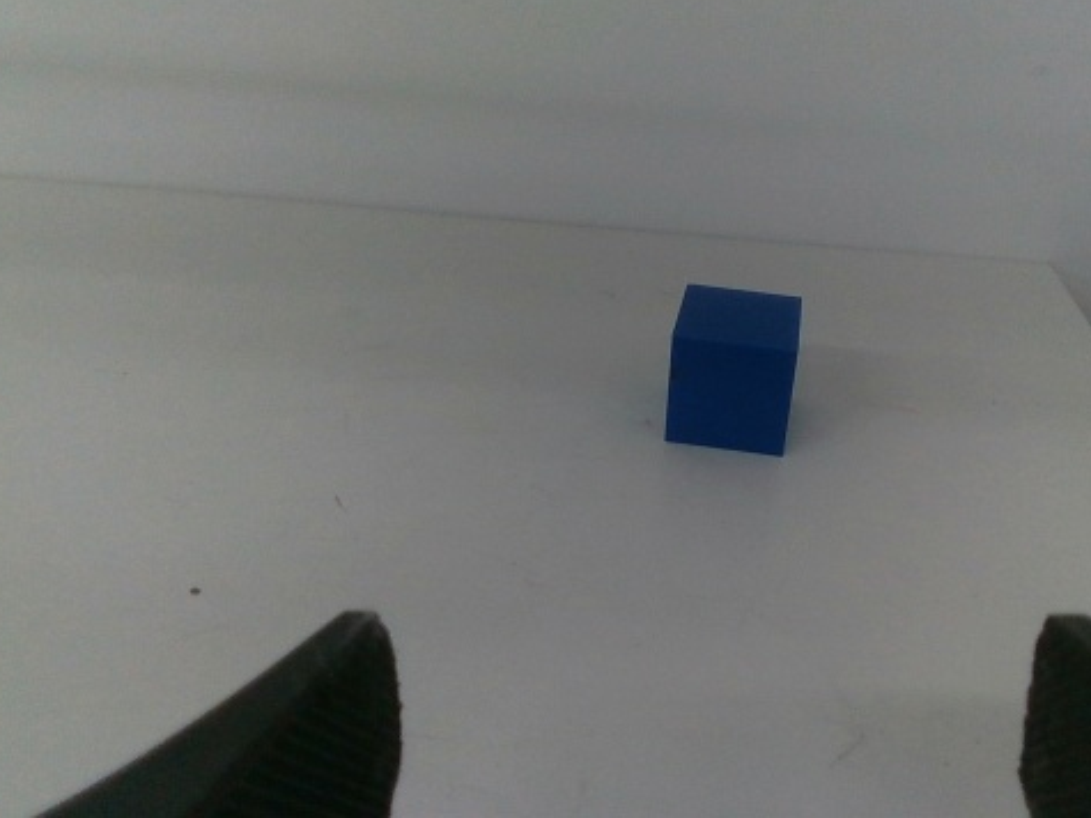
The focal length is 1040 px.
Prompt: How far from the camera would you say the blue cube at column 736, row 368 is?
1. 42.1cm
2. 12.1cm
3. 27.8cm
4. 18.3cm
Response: 1

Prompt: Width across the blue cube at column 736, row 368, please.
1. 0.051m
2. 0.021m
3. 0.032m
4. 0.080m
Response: 1

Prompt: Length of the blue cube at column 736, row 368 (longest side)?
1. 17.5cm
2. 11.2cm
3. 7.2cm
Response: 3

